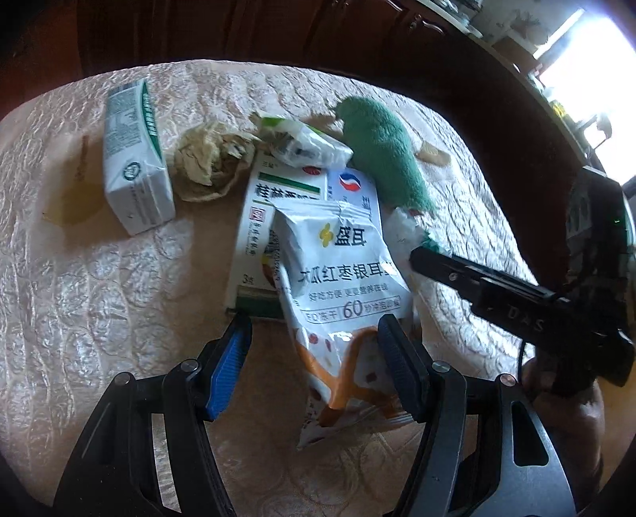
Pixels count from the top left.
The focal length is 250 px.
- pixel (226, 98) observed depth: 193 mm
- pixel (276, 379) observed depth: 127 mm
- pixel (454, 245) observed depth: 225 mm
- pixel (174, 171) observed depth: 128 mm
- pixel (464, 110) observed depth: 1047 mm
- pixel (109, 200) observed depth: 89 mm
